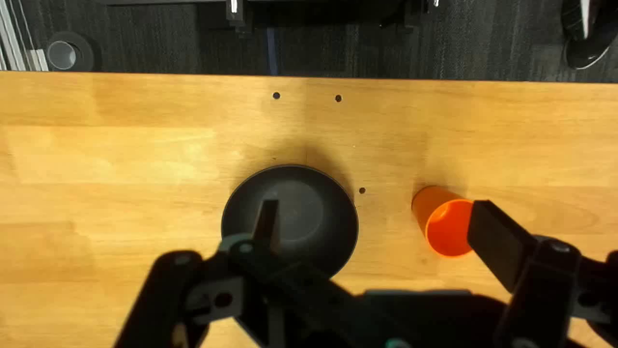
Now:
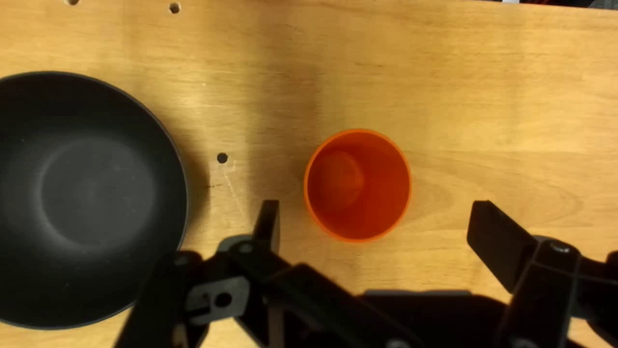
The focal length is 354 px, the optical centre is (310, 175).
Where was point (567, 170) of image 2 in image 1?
[591, 198]
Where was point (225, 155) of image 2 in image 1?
[364, 189]
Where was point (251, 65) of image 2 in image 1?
[384, 133]
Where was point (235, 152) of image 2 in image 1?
[370, 187]
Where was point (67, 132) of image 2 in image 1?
[276, 178]
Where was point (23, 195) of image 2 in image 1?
[252, 213]
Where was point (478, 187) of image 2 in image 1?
[526, 209]
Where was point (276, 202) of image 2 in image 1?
on the gripper
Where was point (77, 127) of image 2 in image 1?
[281, 176]
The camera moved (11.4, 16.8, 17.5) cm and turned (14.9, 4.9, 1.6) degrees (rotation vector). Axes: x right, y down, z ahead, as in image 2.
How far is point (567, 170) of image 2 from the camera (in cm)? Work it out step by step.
Same point in image 1: (591, 198)
Lens distortion: small
Without the rotation = (591, 198) rotated by (-14.9, -4.9, -1.6) degrees = (558, 282)
Parallax in y = 282 − 170 = 112 px
Pixels from centre = 282 − 175 = 107 px
Depth = (focal length × move down − pixels from centre × move ahead) ÷ parallax = (354 × 16.8 − 107 × 17.5) ÷ 112 = (5947.2 − 1872.5) ÷ 112 = 4074.7 ÷ 112 = 36.4 cm
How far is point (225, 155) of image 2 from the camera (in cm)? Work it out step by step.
Same point in image 1: (364, 189)
Lens distortion: small
Without the rotation = (364, 189) rotated by (-14.9, -4.9, -1.6) degrees = (337, 283)
Parallax in y = 283 − 155 = 128 px
Pixels from centre = 283 − 175 = 108 px
Depth = (focal length × move down − pixels from centre × move ahead) ÷ parallax = (354 × 16.8 − 108 × 17.5) ÷ 128 = (5947.2 − 1890) ÷ 128 = 4057.2 ÷ 128 = 31.7 cm
